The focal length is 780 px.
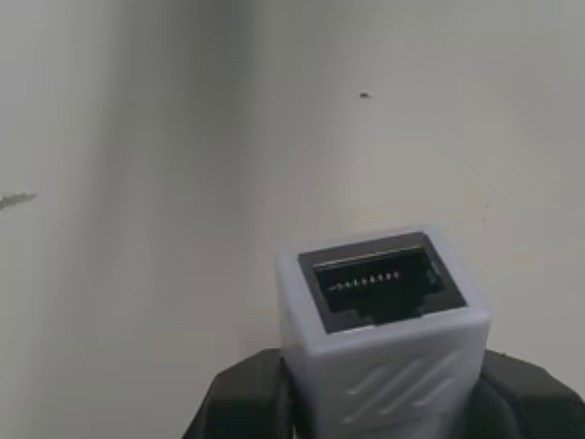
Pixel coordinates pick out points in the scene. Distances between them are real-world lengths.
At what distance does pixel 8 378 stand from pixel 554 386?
77mm

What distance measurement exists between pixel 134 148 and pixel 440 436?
0.267 ft

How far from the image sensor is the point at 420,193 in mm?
137

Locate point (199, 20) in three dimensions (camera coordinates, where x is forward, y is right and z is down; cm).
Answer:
(16.6, -1.9, -4.1)

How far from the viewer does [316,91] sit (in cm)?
15.3

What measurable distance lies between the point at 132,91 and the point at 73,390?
0.064 m

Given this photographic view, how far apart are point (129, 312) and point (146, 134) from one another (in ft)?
0.127

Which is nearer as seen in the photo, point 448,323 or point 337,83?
point 448,323

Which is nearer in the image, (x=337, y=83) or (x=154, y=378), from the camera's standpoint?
(x=154, y=378)

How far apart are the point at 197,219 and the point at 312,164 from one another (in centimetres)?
2.3

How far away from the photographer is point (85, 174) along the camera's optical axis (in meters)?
0.140

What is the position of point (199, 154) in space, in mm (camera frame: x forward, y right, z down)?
(143, -17, -11)

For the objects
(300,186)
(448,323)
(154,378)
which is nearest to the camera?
(448,323)

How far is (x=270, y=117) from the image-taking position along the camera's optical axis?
14.9 centimetres

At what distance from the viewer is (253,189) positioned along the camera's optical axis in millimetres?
138

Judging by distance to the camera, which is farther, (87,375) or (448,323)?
(87,375)

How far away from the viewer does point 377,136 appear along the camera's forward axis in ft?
0.478

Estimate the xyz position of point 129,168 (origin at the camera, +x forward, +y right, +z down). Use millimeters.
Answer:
(140, -29, -9)

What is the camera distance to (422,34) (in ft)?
0.539

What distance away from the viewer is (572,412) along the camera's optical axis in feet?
0.245

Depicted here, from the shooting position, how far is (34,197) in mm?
136

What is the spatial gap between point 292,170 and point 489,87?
4.4 centimetres

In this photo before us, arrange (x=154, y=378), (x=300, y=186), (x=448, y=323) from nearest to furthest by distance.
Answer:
(x=448, y=323)
(x=154, y=378)
(x=300, y=186)
